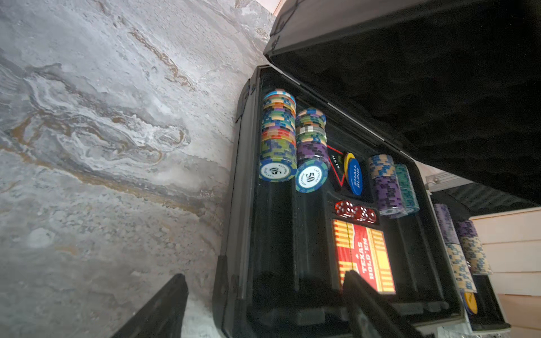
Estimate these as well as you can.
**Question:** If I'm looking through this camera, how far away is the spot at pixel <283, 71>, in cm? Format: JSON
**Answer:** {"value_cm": 18.4}

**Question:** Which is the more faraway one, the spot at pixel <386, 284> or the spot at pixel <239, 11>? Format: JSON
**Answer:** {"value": "spot at pixel <239, 11>"}

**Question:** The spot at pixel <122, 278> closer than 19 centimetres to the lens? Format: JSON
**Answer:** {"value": true}

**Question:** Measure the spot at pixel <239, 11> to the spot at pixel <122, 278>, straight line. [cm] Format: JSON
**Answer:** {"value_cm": 33.2}

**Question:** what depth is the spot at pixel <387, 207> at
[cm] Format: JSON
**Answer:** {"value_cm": 23.4}

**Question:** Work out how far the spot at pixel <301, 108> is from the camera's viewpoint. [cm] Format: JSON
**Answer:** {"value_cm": 20.8}

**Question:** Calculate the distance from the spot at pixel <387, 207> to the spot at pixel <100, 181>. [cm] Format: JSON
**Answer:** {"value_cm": 28.5}

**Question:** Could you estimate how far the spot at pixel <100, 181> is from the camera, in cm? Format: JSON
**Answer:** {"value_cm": 12.6}

